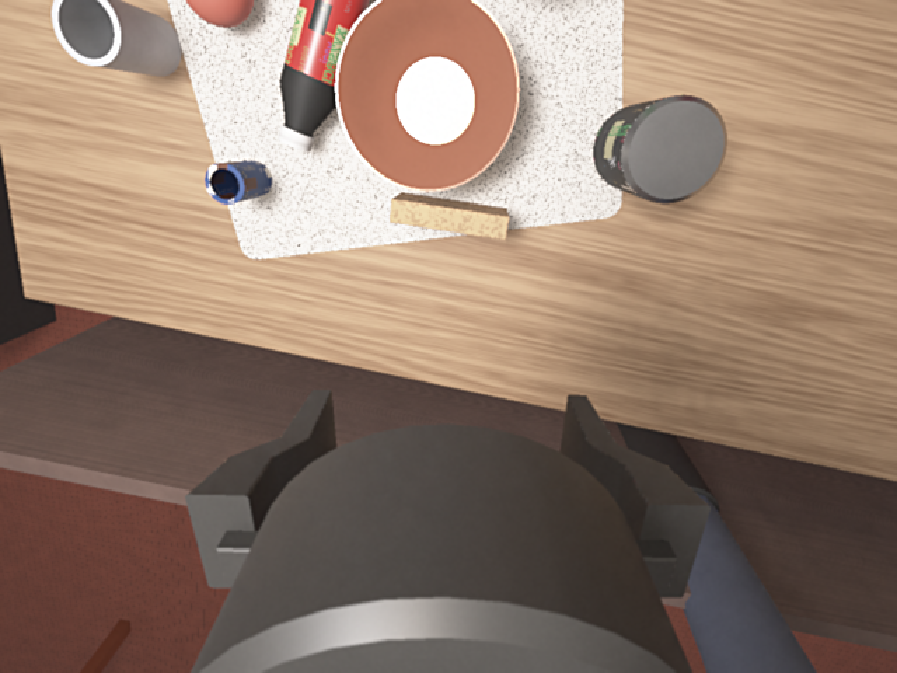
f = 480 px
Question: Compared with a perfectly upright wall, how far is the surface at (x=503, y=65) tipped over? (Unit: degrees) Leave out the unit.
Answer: 22

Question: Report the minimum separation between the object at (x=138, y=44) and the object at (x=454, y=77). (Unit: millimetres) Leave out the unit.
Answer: 166

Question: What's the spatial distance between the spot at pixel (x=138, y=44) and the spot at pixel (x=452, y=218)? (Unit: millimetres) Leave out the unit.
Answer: 288

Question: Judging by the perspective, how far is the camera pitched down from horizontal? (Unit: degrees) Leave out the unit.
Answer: 67

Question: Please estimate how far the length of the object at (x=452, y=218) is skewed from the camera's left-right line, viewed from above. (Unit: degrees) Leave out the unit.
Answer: 8

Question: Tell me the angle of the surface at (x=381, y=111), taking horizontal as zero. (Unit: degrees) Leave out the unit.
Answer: 60

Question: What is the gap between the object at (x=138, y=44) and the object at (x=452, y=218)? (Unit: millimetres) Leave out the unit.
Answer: 233

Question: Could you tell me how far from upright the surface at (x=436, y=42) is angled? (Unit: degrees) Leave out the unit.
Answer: 30

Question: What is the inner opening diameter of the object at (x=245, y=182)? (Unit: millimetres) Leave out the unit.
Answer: 27

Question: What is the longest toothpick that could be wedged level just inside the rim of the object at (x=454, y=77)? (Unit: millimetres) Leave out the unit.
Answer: 141

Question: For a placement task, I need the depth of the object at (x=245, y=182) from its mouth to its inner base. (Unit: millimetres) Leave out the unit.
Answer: 54

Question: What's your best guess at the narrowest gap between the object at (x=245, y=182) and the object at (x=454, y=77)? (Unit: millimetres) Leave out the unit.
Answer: 106

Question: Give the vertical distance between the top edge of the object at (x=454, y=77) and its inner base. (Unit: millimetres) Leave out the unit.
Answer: 73

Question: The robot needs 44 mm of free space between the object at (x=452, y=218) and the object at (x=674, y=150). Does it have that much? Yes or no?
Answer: yes

